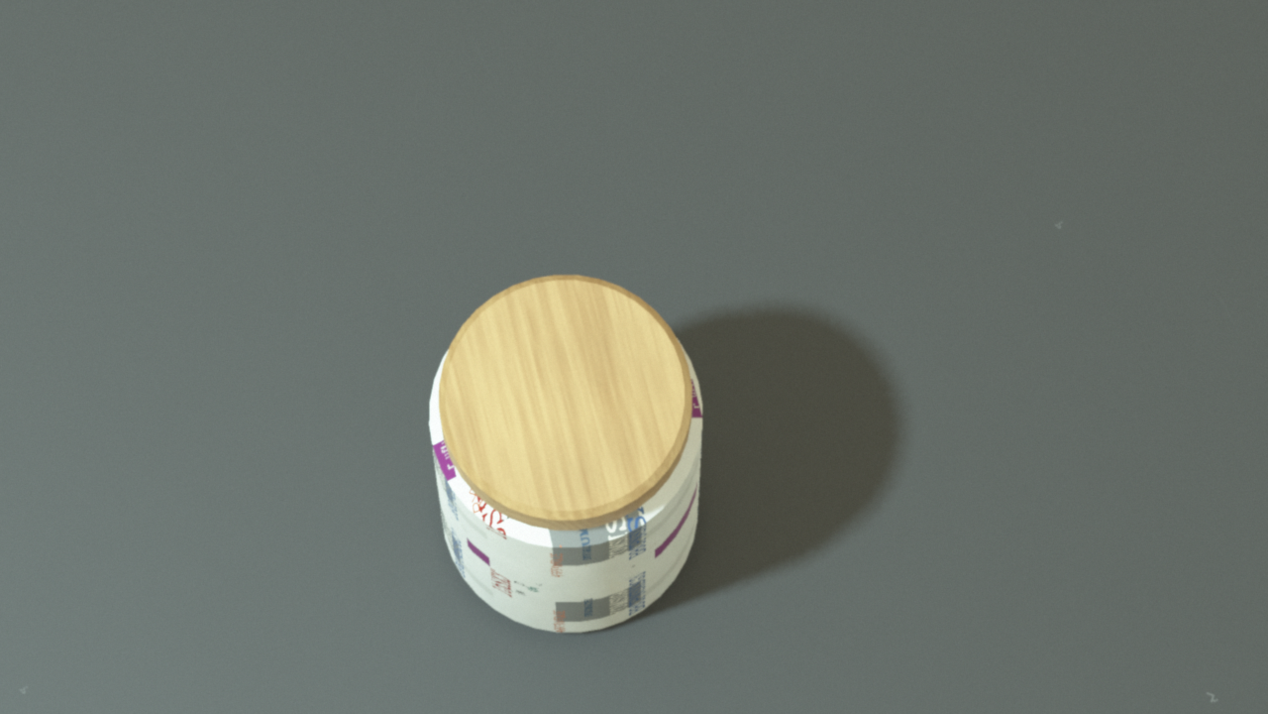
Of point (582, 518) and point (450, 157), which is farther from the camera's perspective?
point (450, 157)

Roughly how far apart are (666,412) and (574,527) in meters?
0.04

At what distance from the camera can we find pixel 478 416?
1430 millimetres

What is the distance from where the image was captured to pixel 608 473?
1.43 meters

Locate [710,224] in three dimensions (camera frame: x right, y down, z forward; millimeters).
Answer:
(22, -38, 1576)

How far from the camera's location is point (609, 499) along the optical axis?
4.674 feet

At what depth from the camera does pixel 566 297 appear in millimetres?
1439

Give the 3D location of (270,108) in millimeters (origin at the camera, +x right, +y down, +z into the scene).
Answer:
(-104, -71, 1585)

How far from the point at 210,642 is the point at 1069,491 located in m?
0.24

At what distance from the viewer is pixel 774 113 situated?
5.199 ft

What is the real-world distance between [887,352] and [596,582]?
131mm

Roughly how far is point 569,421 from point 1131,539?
0.20m

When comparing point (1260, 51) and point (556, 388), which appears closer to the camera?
point (556, 388)

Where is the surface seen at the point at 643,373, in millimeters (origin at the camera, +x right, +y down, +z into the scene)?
(2, 4, 1434)

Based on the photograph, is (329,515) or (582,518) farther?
(329,515)

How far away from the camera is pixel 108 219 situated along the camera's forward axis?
5.170 ft

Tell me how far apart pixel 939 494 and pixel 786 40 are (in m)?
0.14

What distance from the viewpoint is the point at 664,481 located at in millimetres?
1436

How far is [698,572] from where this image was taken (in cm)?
154.8

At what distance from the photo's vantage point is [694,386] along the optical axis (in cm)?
145.2

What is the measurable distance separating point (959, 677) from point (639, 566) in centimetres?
10.9
